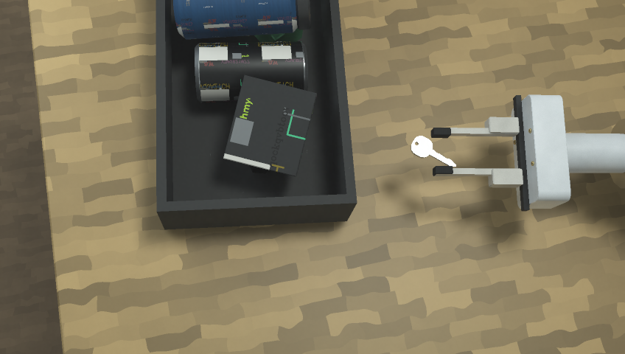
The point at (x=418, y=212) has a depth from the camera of 80.4 cm.
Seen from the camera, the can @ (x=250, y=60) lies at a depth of 76.7 cm.
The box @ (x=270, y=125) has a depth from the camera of 74.1 cm.
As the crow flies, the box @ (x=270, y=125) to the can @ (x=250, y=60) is 8.0 cm.
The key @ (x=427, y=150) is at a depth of 73.0 cm.
